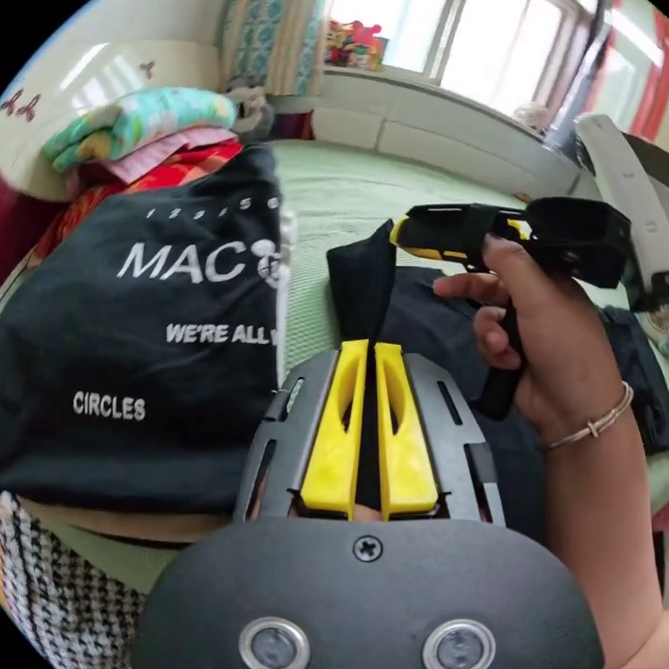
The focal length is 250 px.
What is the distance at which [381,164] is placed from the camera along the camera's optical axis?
1163 millimetres

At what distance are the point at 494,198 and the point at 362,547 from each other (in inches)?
67.03

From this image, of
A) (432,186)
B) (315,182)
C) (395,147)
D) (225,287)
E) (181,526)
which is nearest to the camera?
(181,526)

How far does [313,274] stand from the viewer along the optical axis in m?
0.438

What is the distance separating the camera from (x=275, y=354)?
24.7 cm

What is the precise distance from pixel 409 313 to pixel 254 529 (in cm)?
38.7

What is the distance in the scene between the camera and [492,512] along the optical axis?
49mm

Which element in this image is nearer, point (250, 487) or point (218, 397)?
point (250, 487)

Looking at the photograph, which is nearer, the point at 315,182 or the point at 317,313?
the point at 317,313

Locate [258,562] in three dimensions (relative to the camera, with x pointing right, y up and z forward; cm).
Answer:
(-1.9, -4.9, 4.0)

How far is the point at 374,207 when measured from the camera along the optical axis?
69.8 centimetres

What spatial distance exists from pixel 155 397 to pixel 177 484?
0.071 metres

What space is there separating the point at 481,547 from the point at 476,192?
5.248 ft

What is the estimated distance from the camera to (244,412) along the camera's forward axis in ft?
0.684

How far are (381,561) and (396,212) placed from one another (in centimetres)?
79.2

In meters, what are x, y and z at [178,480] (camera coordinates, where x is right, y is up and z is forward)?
(-0.125, -0.106, 0.154)

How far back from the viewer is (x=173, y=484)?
0.490 ft

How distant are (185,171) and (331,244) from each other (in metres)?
0.536

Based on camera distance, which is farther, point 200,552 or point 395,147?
point 395,147

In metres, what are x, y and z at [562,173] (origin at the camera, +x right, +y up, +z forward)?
(1.669, 1.330, 1.178)

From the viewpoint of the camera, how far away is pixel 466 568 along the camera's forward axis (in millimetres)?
34

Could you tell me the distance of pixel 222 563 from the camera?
0.130 ft

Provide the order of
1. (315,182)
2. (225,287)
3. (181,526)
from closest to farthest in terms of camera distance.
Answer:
(181,526) < (225,287) < (315,182)
